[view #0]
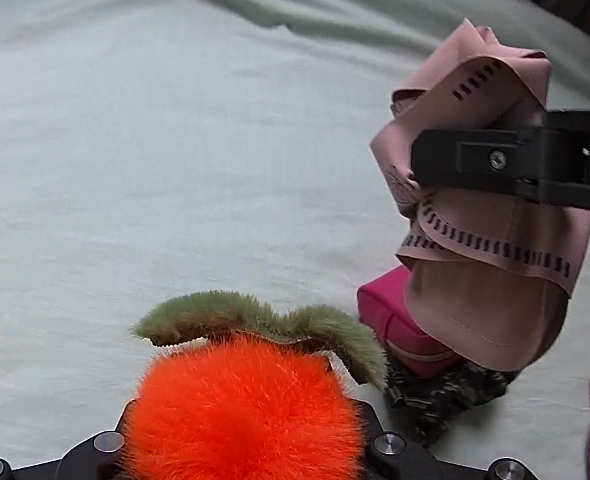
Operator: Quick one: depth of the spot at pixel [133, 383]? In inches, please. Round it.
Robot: about 7 in
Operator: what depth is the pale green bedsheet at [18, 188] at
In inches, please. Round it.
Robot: about 9 in
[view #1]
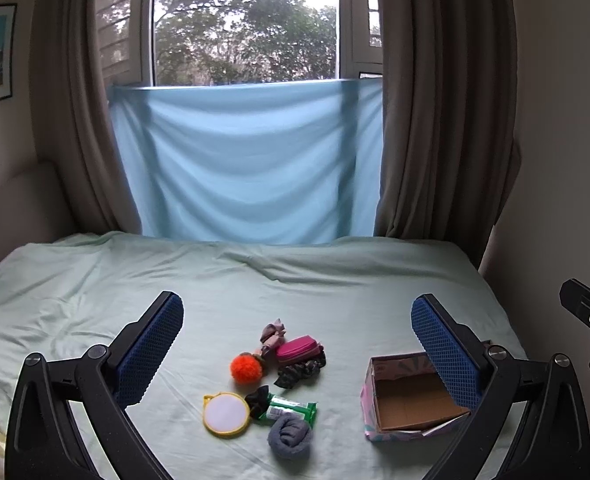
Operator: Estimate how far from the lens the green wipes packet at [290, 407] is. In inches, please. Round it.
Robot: about 19 in
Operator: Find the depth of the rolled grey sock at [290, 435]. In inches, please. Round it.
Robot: about 16 in
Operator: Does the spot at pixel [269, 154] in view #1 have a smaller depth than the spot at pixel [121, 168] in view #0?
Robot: nope
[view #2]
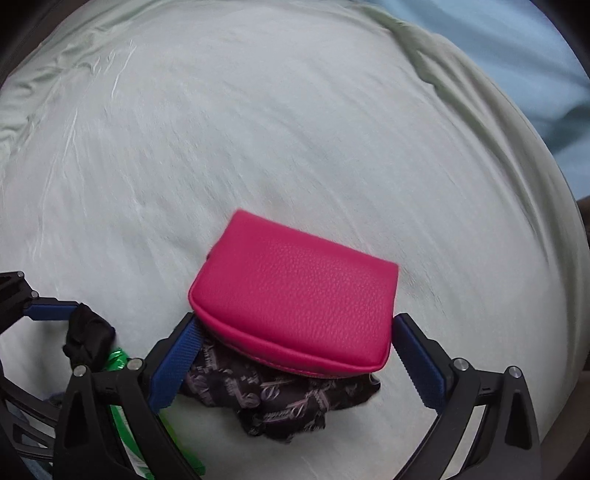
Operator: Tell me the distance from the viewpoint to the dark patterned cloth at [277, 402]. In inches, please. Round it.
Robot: about 4 in
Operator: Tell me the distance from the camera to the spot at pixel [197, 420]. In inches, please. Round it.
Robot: about 5 in
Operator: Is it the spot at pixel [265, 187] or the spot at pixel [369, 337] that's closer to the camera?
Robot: the spot at pixel [369, 337]
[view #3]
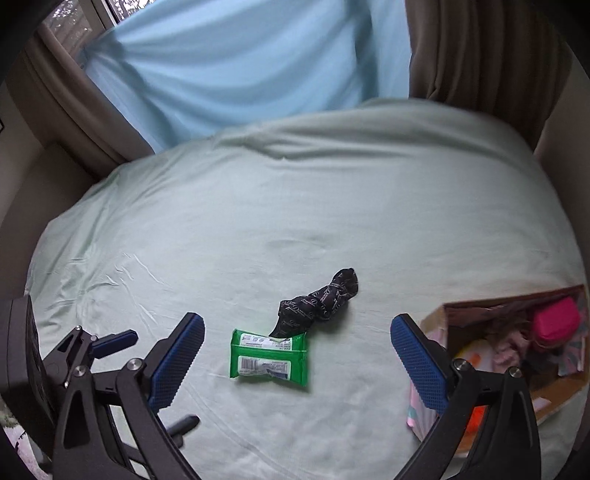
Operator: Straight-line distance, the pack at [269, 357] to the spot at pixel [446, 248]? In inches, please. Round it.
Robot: about 12 in
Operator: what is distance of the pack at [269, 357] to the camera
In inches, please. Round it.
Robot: about 10 in
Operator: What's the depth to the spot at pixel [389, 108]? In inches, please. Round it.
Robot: about 16 in
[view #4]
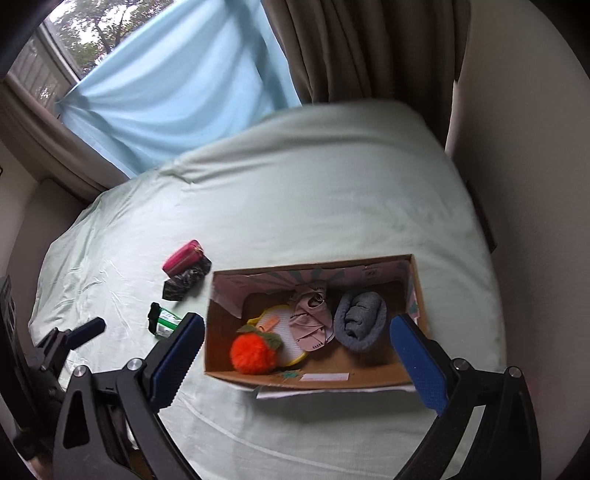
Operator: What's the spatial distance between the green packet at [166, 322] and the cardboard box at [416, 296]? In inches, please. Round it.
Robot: about 18 in
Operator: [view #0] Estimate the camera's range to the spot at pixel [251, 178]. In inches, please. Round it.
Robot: about 10 in
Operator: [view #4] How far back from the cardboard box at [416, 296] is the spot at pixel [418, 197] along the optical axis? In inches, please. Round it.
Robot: about 6 in
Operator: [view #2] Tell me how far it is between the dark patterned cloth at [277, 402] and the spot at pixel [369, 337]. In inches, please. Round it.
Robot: about 2 in
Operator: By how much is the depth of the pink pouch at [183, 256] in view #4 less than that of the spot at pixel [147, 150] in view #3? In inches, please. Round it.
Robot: 15 in
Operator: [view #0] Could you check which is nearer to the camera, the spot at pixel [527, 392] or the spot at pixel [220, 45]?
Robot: the spot at pixel [527, 392]
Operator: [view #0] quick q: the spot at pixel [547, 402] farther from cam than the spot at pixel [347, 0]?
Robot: nope
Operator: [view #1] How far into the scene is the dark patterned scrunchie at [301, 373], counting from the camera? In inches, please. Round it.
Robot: about 22 in
